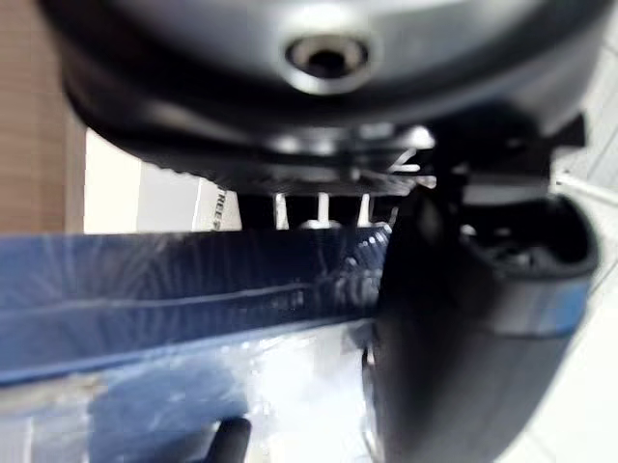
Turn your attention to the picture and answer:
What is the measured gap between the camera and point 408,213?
0.063m

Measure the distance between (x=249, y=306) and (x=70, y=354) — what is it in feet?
0.136

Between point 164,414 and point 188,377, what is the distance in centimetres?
1.4

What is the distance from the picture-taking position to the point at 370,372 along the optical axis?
0.309 ft

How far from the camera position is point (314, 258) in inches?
3.65

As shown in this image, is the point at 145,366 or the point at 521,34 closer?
the point at 521,34

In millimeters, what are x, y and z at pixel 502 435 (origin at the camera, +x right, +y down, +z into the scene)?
(38, 39, 60)

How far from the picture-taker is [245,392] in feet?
0.299

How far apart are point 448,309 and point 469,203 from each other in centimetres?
2.0

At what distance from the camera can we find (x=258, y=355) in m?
0.084

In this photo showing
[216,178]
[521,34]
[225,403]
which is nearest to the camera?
[521,34]

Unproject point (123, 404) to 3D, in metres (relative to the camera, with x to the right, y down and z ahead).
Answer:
(-0.053, 0.041, 0.076)

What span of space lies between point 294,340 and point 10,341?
6.5cm

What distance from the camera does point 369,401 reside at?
4.20 inches

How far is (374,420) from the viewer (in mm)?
89

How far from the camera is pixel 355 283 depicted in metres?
0.091

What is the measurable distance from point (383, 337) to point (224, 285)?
4.6cm

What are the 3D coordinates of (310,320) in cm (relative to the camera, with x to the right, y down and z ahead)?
(-0.3, 2.1, 8.4)

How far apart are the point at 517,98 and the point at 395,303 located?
0.149 feet

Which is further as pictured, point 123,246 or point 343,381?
point 343,381

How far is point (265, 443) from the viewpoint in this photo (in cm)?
10.4

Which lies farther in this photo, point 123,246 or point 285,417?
point 285,417

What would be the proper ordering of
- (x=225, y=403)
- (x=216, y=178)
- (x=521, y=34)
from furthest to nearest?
(x=225, y=403)
(x=216, y=178)
(x=521, y=34)
